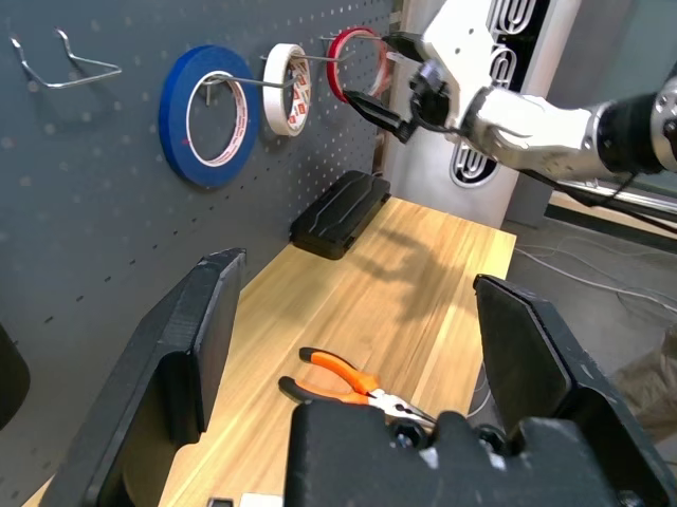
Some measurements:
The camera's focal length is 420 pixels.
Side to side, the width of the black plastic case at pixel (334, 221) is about 7.8 centimeters.
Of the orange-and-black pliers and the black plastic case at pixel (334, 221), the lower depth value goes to the orange-and-black pliers.
